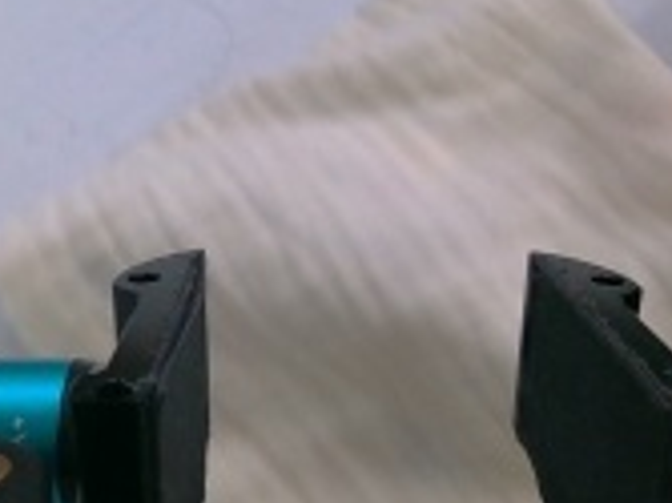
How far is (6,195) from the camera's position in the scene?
0.758 feet

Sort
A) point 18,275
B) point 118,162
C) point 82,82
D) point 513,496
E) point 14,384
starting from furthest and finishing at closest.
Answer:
point 82,82 > point 118,162 > point 18,275 > point 513,496 > point 14,384

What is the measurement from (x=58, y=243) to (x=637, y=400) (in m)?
0.168

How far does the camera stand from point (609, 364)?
0.275 ft

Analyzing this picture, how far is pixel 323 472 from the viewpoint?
0.618ft

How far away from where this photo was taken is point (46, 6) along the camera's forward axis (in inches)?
11.46

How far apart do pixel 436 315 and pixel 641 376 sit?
0.413 feet

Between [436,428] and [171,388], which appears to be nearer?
[171,388]

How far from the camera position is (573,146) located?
25.1 cm

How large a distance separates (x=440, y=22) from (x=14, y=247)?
0.148 meters

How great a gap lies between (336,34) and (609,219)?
10.7cm

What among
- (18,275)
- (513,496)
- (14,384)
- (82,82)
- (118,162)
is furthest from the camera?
(82,82)

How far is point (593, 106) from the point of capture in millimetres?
259

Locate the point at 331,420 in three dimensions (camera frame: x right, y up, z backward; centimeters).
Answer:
(-0.1, -3.8, -19.7)

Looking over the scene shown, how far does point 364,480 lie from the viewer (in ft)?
0.617

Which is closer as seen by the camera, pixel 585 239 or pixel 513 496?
pixel 513 496

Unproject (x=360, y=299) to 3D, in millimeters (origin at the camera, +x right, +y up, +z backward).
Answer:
(5, -12, -207)

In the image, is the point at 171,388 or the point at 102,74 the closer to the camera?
the point at 171,388

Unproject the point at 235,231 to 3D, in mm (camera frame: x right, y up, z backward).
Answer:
(-25, 5, -217)

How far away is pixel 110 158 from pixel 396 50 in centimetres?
9.2

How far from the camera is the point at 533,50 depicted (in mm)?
272

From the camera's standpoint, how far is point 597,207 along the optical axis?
23.8 centimetres

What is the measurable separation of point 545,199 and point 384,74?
0.061 m
